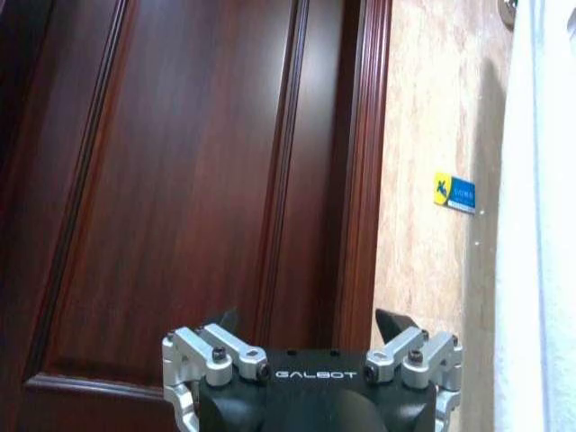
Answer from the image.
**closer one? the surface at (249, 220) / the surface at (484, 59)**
the surface at (249, 220)

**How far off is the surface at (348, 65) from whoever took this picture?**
roughly 76.1 centimeters

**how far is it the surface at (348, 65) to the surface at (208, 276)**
roughly 53.3 centimeters

